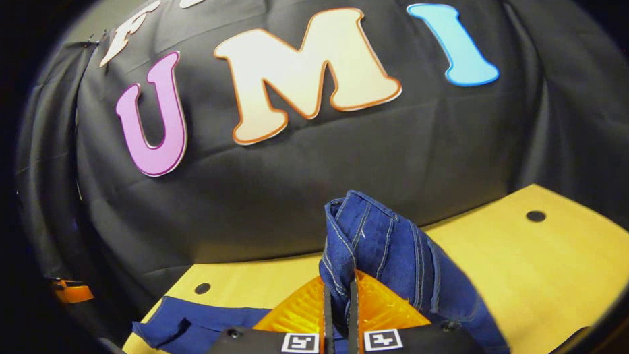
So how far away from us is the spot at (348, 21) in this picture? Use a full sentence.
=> From the lens, the spot at (348, 21) is about 36.1 centimeters away.
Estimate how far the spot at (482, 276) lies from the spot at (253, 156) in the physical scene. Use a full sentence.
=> Between the spot at (253, 156) and the spot at (482, 276), the distance is 54.3 centimeters.
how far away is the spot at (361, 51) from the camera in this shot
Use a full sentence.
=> By my estimate, the spot at (361, 51) is 38.6 centimeters from the camera.
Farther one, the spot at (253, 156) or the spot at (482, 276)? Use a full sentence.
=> Of the two, the spot at (253, 156) and the spot at (482, 276), the farther is the spot at (253, 156).
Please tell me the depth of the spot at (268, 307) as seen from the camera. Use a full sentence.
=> Relative to the camera, the spot at (268, 307) sits at a depth of 38.7 centimeters.
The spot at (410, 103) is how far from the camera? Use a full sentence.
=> The distance between the lens and the spot at (410, 103) is 40.4 centimeters.
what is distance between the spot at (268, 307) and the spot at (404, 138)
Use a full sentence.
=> The actual distance between the spot at (268, 307) and the spot at (404, 138) is close to 51.9 centimeters.
